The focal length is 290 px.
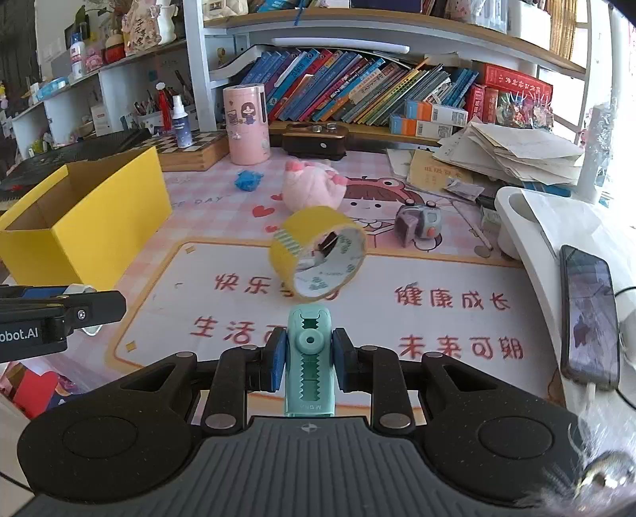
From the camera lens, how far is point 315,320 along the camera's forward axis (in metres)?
0.131

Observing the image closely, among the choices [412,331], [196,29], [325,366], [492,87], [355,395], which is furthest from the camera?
[492,87]

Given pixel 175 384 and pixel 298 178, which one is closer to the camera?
pixel 175 384

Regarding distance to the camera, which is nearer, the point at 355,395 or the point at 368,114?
the point at 355,395

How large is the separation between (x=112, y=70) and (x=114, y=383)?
3.507ft

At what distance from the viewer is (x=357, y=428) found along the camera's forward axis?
0.178ft

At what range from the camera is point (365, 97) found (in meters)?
0.622

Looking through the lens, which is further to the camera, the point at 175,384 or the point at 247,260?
the point at 247,260

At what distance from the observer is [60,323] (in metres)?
0.099

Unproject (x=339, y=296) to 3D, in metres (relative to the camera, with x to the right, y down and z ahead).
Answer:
(0.034, 0.033, 0.303)

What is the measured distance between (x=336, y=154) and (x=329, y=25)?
1.108 feet

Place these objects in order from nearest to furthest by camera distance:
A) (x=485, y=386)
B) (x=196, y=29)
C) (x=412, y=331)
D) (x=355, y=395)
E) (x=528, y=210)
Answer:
(x=485, y=386) < (x=355, y=395) < (x=412, y=331) < (x=528, y=210) < (x=196, y=29)

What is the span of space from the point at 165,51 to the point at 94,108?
337mm

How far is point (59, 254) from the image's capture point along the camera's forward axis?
0.234m

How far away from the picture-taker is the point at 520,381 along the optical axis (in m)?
0.208

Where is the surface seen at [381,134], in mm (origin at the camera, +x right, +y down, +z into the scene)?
(167, -291, 610)

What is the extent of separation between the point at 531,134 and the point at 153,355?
2.474ft

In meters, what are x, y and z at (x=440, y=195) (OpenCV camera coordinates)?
(0.227, -0.117, 0.460)

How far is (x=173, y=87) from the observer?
803mm

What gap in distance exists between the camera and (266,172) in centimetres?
53.9

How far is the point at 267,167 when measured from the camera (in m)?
0.560

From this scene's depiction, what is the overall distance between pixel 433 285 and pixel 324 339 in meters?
0.229

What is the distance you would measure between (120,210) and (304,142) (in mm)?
385
